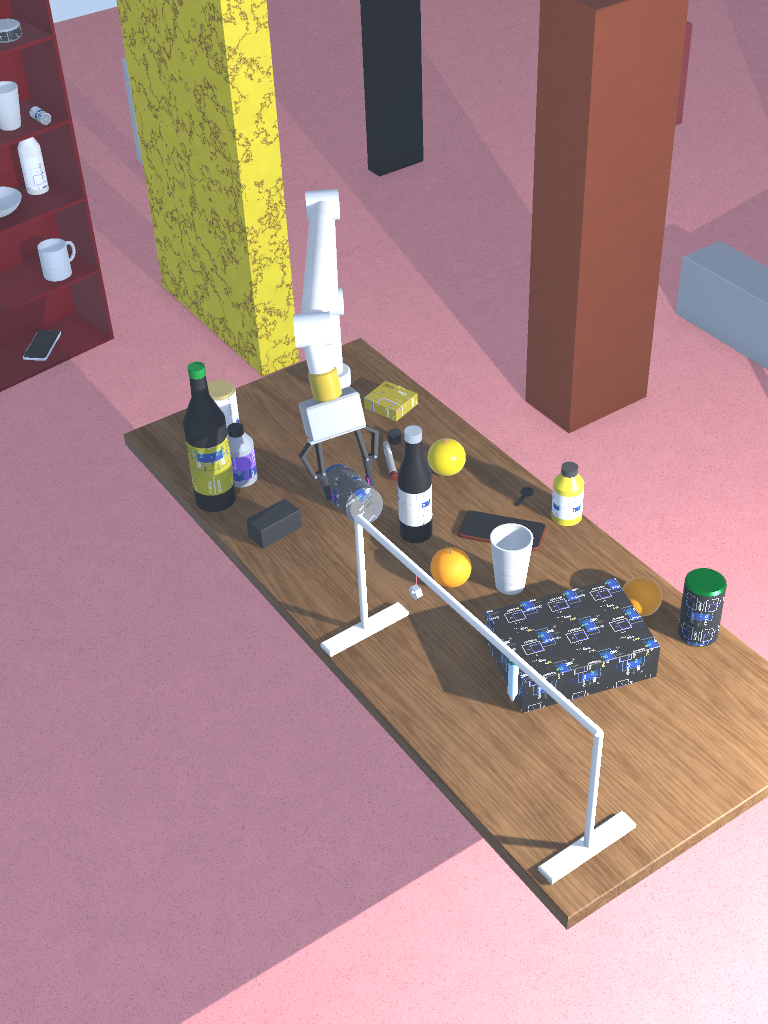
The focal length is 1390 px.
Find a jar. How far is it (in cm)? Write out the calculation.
Pixel: (353, 493)
Edges: (338, 507), (364, 480)
Apparent size = sqrt((364 - 338)^2 + (507 - 480)^2) = 37 px
True size: about 6.4 cm
Depth = focal length * true size / apparent size = 1390 * 6.4 / 37 = 240.4 cm
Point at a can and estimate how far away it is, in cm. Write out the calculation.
Pixel: (701, 607)
Edges: (695, 645), (708, 568)
Apparent size = sqrt((708 - 695)^2 + (645 - 568)^2) = 78 px
True size: about 13.2 cm
Depth = focal length * true size / apparent size = 1390 * 13.2 / 78 = 235.2 cm
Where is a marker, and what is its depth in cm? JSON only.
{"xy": [389, 459], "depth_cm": 265.9}
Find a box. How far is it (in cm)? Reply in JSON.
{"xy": [575, 642], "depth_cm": 219.5}
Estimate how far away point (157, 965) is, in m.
2.638
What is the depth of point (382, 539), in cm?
211.6
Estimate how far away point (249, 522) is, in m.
2.491
